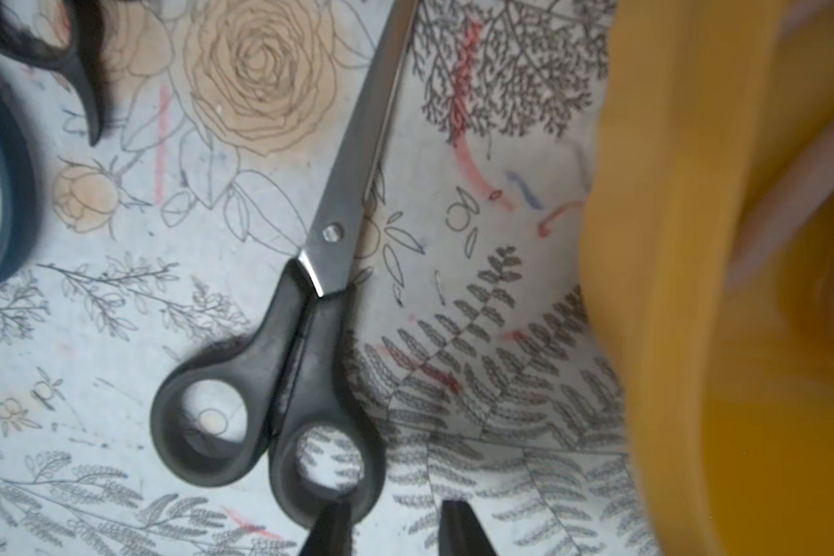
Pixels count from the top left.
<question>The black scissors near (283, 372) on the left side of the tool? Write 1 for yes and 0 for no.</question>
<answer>1</answer>
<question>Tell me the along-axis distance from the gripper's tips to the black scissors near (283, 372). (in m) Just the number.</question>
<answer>0.027</answer>
